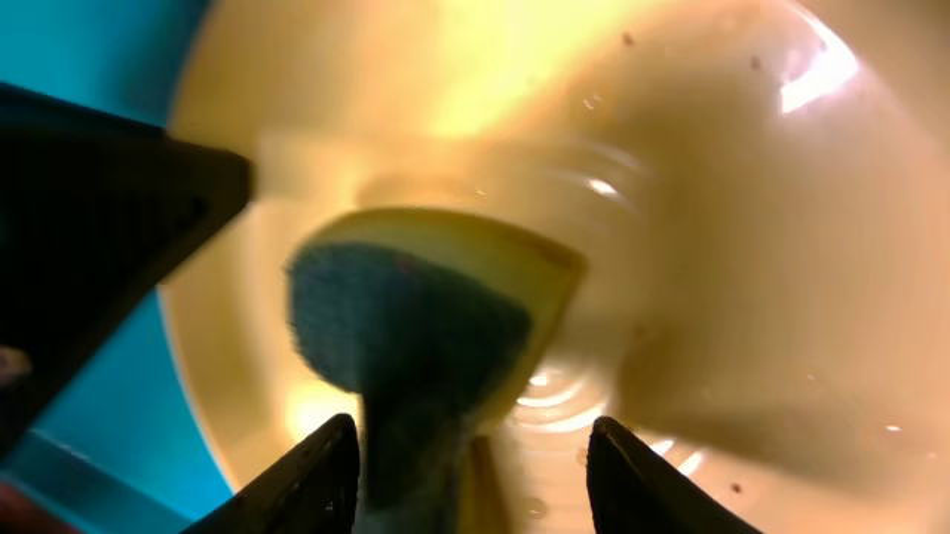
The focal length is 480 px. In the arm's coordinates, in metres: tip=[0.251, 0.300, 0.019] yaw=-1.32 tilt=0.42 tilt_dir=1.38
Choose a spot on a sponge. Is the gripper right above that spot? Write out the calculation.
Sponge: at (423, 310)
Where the gripper would land: (469, 441)
Error right in the image ≈ -0.011 m
Error up in the image ≈ 0.025 m
Image right, in the arm's axes = (cos(yaw), sin(yaw)) = (cos(-1.32), sin(-1.32)) = (0.248, -0.969)
Image up, in the arm's axes = (-sin(yaw), cos(yaw)) = (0.969, 0.248)
Move = error right × image right + error up × image up = -0.011 × (0.248, -0.969) + 0.025 × (0.969, 0.248) = (0.021, 0.017) m
Target = tip + move = (0.251, 0.300) + (0.021, 0.017) = (0.272, 0.317) m
Distance to move = √(0.021² + 0.017²) = 0.027 m
Lined up (within 0.02 m)? 0.027 ≥ 0.02, so no
